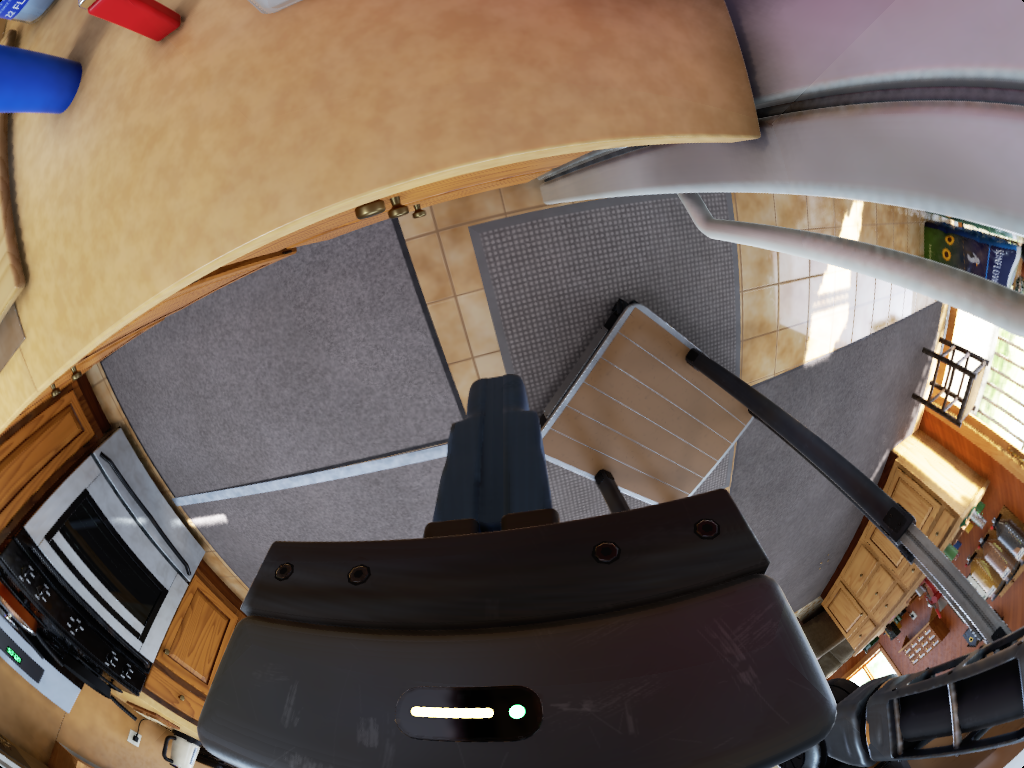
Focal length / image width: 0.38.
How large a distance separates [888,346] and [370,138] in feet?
8.628

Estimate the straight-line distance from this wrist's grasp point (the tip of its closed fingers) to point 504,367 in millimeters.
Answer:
1084

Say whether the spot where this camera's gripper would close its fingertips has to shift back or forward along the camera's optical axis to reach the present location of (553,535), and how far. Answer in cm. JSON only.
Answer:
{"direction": "back", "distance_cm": 9.1}

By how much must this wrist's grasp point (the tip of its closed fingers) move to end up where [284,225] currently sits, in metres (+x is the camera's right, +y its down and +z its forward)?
(-0.131, -0.103, 0.034)

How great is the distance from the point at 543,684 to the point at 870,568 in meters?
4.044

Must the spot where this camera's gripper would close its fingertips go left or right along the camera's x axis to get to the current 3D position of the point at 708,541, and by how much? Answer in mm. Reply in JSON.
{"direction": "right", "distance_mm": 36}

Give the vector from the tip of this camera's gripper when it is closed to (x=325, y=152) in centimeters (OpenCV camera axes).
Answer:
(-10.2, -14.1, 2.1)

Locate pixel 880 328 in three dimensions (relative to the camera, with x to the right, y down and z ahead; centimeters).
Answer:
(203.6, -30.7, 141.7)

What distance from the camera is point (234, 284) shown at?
3.228 ft

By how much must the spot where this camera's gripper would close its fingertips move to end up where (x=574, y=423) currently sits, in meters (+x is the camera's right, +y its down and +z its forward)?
(0.199, 0.114, 1.035)

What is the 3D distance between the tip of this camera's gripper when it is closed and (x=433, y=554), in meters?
0.094

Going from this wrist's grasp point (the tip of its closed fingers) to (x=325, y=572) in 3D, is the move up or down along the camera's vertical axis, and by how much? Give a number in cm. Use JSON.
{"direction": "down", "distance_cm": 2.6}

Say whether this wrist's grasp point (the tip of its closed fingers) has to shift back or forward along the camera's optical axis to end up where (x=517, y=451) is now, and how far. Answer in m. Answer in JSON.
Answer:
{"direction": "back", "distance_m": 0.052}

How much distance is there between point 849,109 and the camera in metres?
0.121

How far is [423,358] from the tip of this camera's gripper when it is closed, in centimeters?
106.8

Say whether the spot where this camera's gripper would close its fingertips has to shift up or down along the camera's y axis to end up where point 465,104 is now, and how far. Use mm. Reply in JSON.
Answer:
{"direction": "up", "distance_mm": 165}

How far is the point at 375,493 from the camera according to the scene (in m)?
1.375

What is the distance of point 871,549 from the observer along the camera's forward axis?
2.068 metres

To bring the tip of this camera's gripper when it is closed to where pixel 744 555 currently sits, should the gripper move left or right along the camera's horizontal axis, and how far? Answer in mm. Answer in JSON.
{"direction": "right", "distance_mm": 41}

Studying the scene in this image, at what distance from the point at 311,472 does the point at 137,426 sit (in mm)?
907
